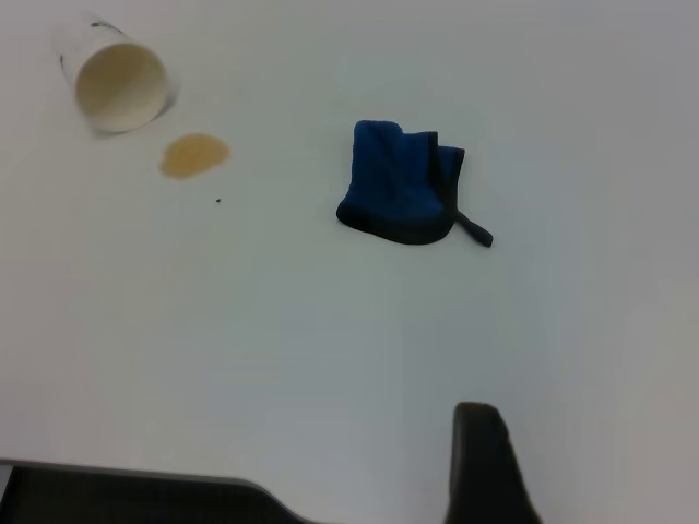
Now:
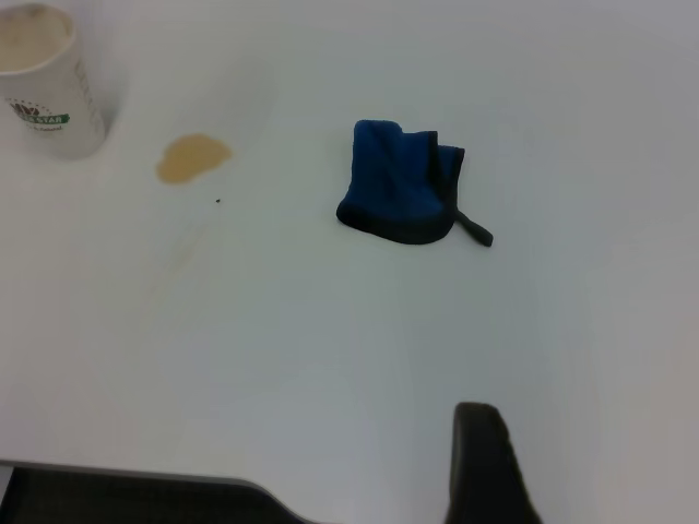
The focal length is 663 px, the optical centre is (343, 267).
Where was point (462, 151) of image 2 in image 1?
[462, 151]
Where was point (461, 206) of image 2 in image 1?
[461, 207]
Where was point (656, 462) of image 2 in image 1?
[656, 463]
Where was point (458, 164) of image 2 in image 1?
[458, 164]
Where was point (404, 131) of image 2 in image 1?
[404, 132]
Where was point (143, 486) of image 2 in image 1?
[142, 485]
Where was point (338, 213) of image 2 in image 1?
[337, 213]
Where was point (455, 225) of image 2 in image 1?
[456, 225]
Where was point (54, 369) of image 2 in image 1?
[53, 368]
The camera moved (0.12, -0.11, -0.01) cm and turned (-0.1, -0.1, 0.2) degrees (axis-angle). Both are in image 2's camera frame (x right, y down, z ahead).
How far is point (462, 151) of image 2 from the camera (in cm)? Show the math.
Same point in image 1: (462, 151)
Lens distortion: small
Without the rotation = (462, 151) rotated by (0.1, 0.1, -0.2) degrees = (463, 149)
Disparity in y = 149 - 151 = -2 px, too small to triangulate
Estimated depth: about 60.5 cm
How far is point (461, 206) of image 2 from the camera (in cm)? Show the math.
Same point in image 1: (461, 207)
Lens distortion: small
Without the rotation = (461, 207) rotated by (0.1, 0.1, -0.2) degrees = (462, 205)
Disparity in x = 462 - 461 = 1 px, too small to triangulate
Estimated depth: about 58.3 cm
